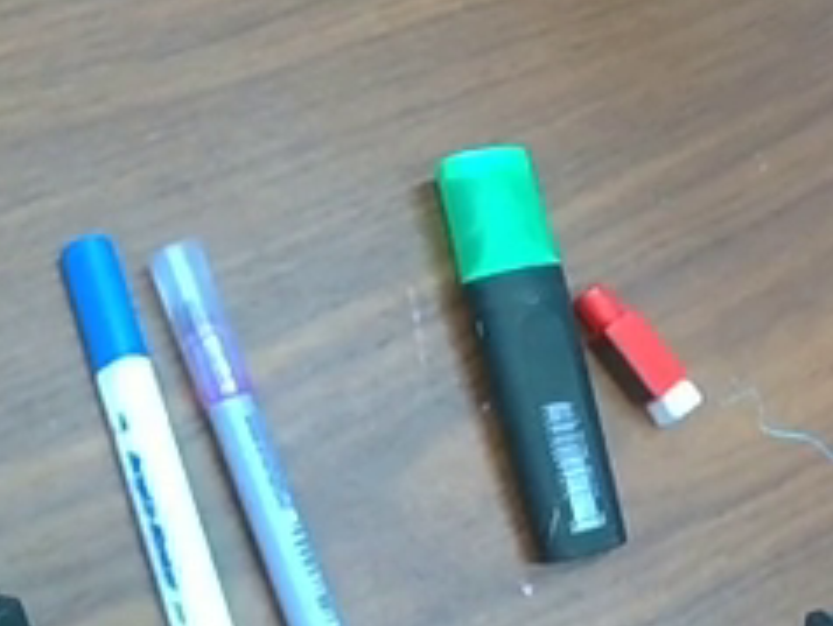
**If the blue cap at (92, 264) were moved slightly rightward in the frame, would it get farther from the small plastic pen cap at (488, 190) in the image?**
No

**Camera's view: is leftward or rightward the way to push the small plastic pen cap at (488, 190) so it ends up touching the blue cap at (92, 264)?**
Leftward

